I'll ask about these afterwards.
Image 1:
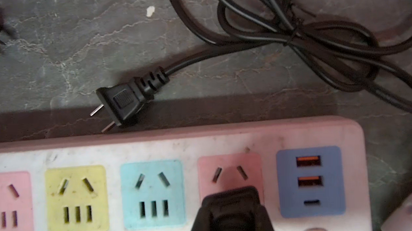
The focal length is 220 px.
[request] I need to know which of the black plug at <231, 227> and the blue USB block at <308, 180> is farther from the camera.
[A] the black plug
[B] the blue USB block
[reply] [B] the blue USB block
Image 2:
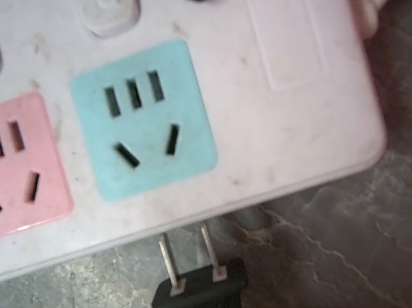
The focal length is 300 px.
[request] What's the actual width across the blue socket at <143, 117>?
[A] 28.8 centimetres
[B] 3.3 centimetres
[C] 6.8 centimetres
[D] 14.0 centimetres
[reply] [B] 3.3 centimetres
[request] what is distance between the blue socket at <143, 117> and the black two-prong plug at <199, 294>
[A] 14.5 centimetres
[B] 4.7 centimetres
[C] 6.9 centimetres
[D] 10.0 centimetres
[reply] [B] 4.7 centimetres
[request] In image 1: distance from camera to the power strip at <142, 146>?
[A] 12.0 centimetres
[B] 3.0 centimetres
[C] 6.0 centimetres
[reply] [A] 12.0 centimetres
